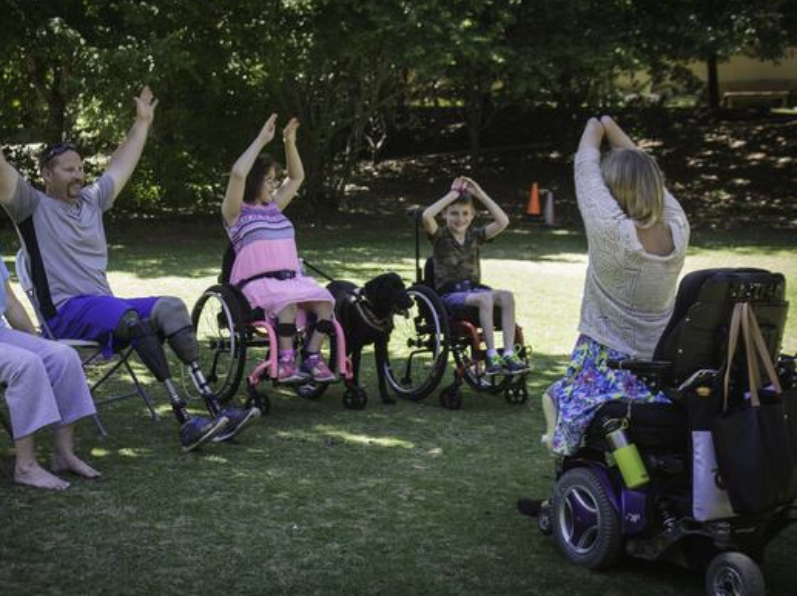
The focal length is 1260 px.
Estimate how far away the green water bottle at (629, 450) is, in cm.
433.2
